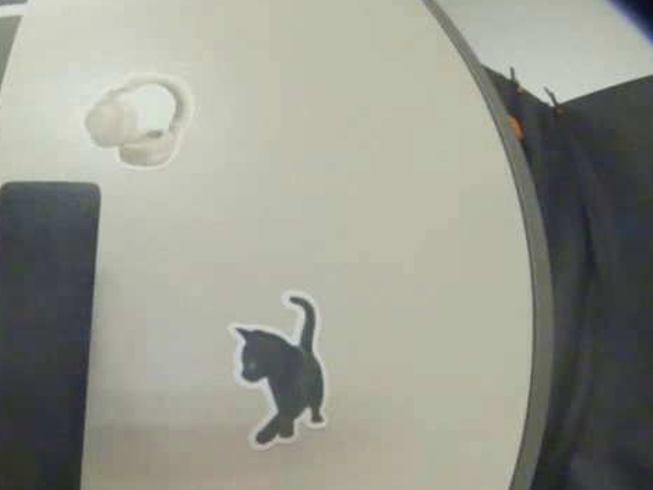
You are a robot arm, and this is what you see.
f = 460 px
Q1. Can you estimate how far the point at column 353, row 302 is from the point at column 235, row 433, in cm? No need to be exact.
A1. 7 cm

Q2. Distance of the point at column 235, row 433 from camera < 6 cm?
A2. No

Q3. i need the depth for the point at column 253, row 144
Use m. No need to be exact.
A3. 0.18 m

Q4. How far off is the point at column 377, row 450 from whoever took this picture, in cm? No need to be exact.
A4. 17 cm

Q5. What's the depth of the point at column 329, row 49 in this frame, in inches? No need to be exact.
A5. 9 in

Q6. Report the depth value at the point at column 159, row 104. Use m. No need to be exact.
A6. 0.17 m

